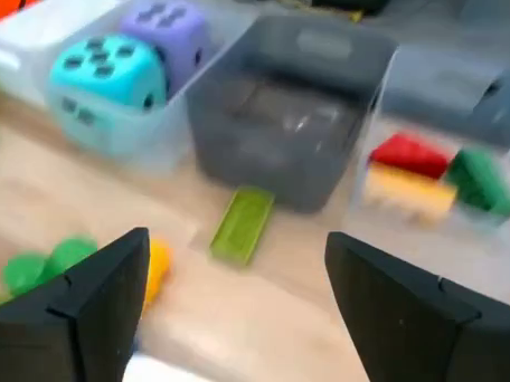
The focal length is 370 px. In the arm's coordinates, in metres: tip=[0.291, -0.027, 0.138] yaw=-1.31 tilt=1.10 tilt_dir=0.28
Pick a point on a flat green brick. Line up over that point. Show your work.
Flat green brick: at (241, 222)
Spot straight below the gripper: below the image
Error right in the image ≈ 0.012 m
Error up in the image ≈ 0.115 m
Image right, in the arm's axes = (cos(yaw), sin(yaw)) = (cos(-1.31), sin(-1.31)) = (0.258, -0.966)
Image up, in the arm's axes = (-sin(yaw), cos(yaw)) = (0.966, 0.258)
Move = error right × image right + error up × image up = 0.012 × (0.258, -0.966) + 0.115 × (0.966, 0.258) = (0.114, 0.018) m
Goal = tip + move = (0.291, -0.027) + (0.114, 0.018) = (0.405, -0.009) m
Distance to move = √(0.114² + 0.018²) = 0.115 m
Lined up already (within 0.02 m)? 0.115 ≥ 0.02, so no
